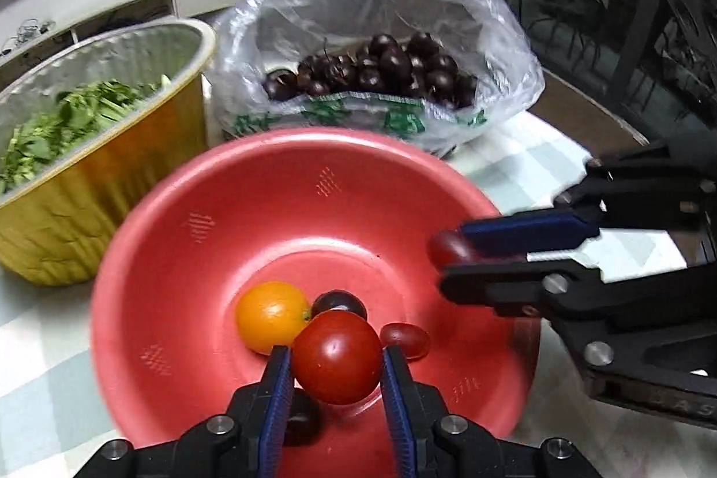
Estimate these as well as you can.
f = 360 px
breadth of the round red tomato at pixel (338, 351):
3.1 centimetres
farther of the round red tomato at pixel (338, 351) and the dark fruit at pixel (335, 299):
The dark fruit
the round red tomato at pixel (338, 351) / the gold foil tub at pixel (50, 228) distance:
17.2 centimetres
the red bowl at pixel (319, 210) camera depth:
21.7 centimetres
